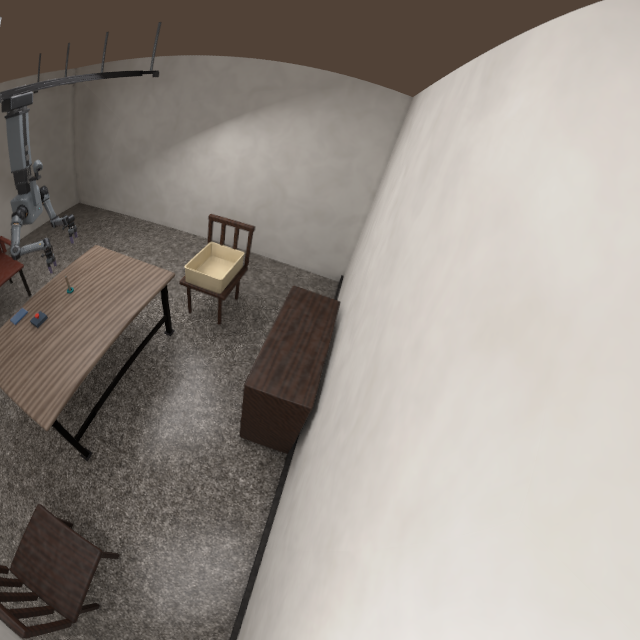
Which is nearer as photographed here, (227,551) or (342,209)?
(227,551)

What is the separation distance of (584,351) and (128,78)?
5228 mm

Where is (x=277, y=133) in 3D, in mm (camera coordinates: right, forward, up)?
(-512, 3035, 2247)

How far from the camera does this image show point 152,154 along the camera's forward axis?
3.403 m

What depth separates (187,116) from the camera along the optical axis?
2.990m

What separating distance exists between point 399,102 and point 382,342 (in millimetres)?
3079

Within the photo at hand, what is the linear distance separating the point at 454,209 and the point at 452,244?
9.9 cm

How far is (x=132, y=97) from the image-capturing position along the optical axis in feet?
9.191

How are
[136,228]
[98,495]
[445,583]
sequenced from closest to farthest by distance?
[445,583] < [98,495] < [136,228]

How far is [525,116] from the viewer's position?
29.5 cm

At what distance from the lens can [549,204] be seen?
0.235m

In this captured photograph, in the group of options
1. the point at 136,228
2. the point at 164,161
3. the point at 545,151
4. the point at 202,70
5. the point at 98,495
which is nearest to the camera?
the point at 545,151

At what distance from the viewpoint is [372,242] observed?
192.5 centimetres

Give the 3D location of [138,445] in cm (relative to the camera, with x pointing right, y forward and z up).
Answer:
(-147.3, 192.6, -101.9)

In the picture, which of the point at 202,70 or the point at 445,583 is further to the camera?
the point at 202,70

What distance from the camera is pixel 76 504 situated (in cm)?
137.3

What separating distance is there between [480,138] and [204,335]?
295.3cm

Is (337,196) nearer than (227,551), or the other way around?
(227,551)

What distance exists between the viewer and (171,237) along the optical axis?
4.009 meters

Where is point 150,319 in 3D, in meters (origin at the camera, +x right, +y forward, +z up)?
(-1.851, 2.853, 0.005)

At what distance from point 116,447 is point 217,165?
3503 millimetres

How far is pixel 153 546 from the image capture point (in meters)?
1.417

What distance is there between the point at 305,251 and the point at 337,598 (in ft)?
13.030
